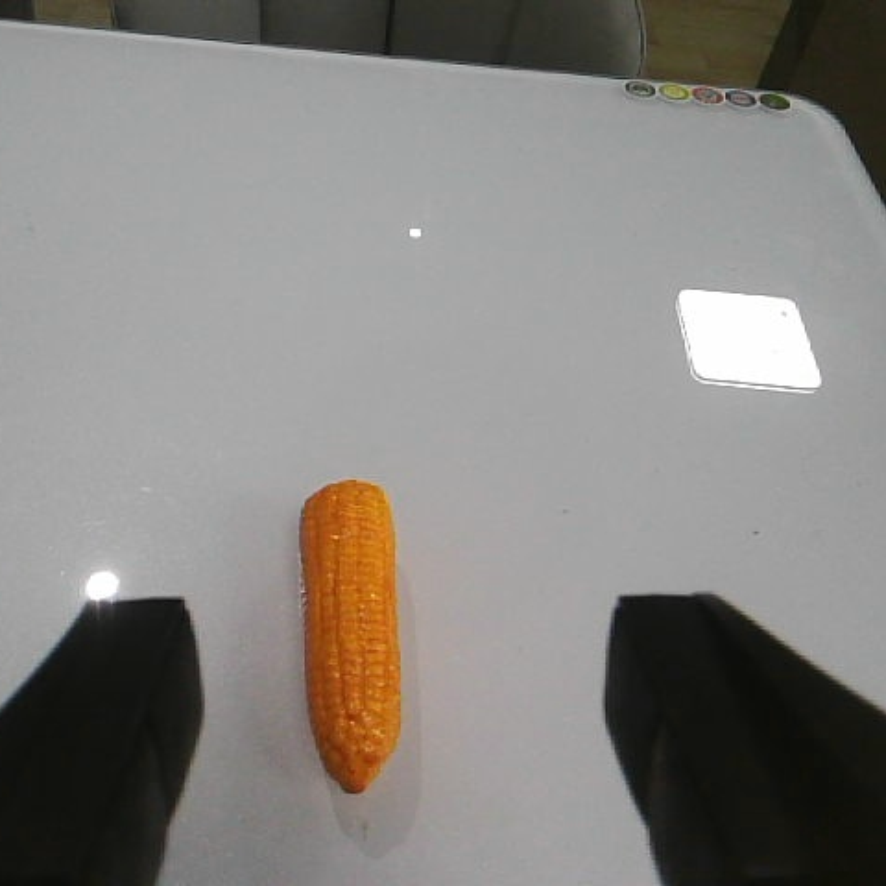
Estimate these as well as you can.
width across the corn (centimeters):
3.9
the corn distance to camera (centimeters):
37.3
